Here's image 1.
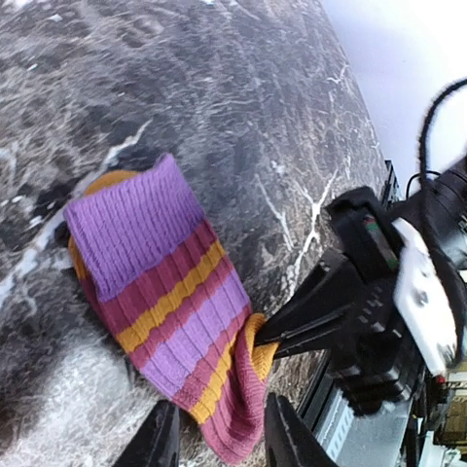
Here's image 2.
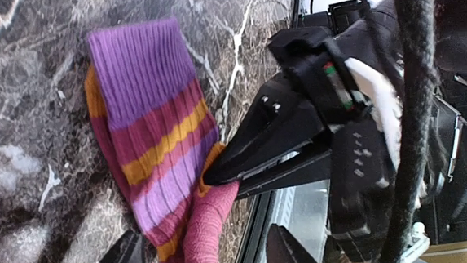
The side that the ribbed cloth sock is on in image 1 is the left.
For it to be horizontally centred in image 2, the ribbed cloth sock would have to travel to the right.
